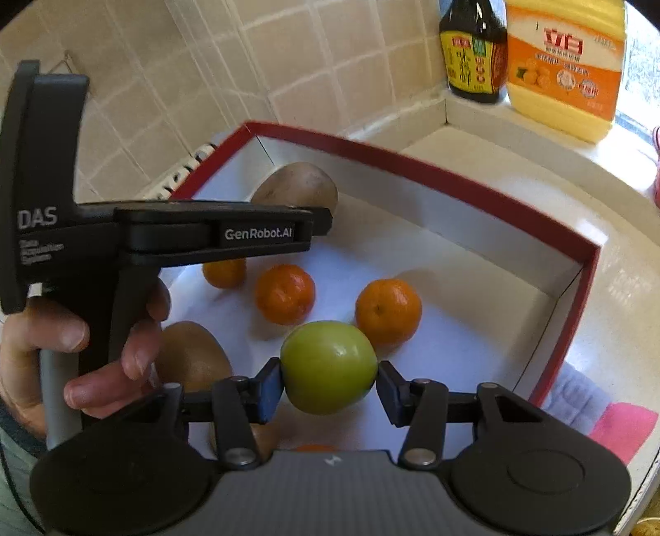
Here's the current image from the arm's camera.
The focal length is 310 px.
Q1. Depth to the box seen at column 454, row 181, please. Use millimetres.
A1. Approximately 156 mm.

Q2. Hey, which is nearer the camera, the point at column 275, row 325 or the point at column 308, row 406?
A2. The point at column 308, row 406.

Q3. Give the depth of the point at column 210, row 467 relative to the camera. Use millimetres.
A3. Approximately 49 mm.

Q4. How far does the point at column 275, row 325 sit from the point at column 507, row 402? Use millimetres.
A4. Approximately 167 mm.

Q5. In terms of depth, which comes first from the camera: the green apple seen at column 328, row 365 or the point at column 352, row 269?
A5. The green apple seen at column 328, row 365.

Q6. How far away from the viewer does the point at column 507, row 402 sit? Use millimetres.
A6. Approximately 73 mm.

